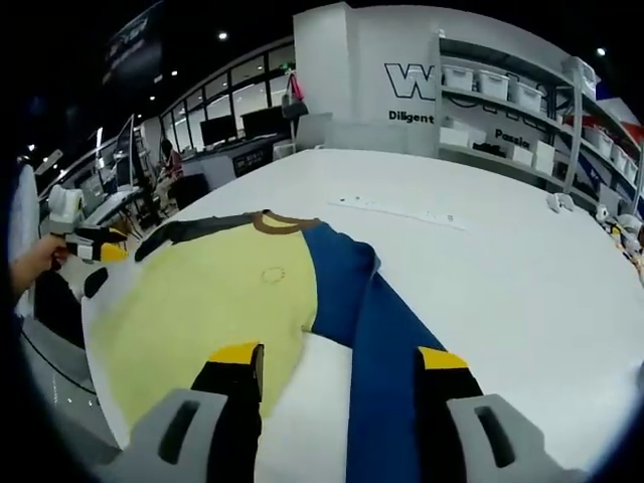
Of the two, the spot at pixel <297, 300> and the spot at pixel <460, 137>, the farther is the spot at pixel <460, 137>.
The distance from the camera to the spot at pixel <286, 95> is 6 feet.
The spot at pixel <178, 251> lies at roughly 1 foot from the camera.
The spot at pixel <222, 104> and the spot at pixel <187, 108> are 5 feet apart.
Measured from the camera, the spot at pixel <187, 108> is 11 feet away.
